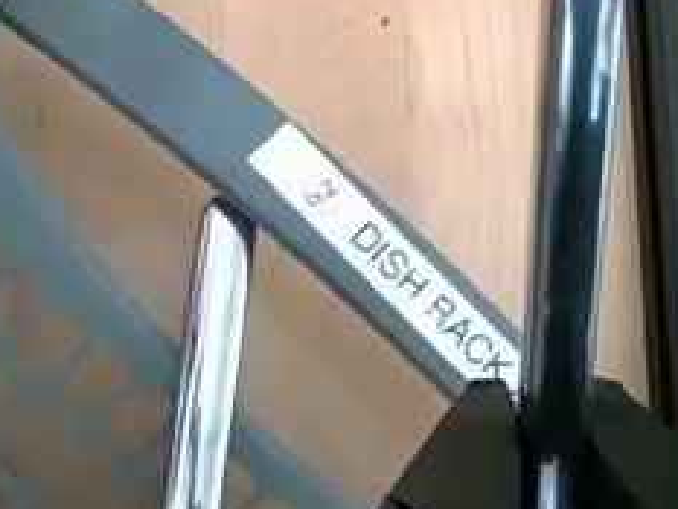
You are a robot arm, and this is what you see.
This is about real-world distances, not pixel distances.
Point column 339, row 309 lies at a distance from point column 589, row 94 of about 16.4 cm.
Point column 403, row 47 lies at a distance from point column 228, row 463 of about 11.7 cm.
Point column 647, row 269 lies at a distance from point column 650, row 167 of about 2.8 cm.
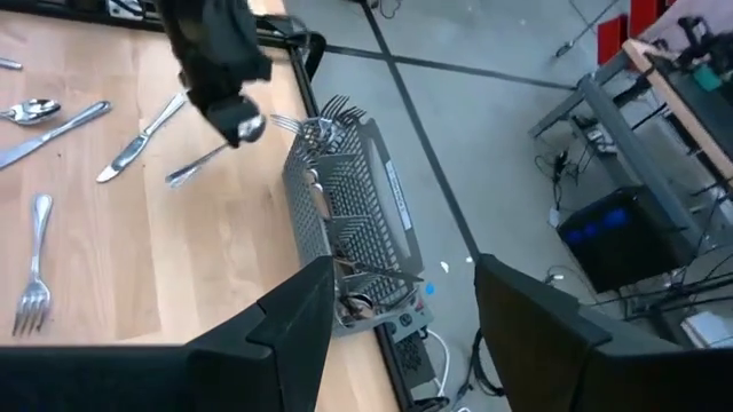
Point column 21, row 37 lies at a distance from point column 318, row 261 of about 77.3 cm.
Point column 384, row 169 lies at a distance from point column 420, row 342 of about 54.8 cm.
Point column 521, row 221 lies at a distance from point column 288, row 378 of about 233.3 cm.
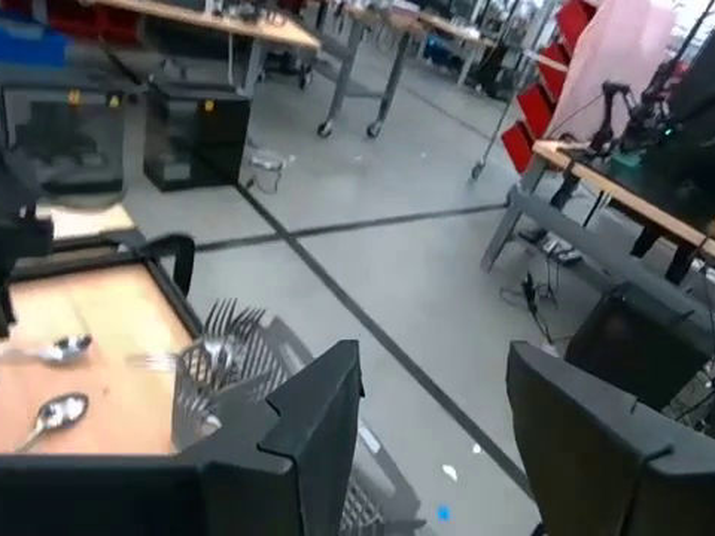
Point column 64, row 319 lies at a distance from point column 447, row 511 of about 129.6 cm.
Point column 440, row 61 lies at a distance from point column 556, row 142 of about 475.2 cm.
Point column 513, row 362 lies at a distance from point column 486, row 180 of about 425.9 cm.
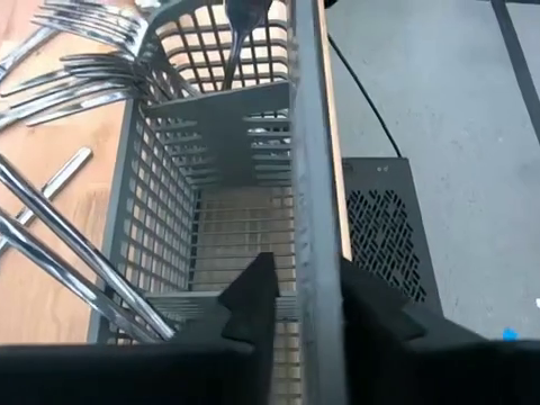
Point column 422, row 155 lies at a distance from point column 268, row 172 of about 121.9 cm.
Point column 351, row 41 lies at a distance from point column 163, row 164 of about 153.6 cm.
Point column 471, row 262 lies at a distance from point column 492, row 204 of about 25.3 cm.
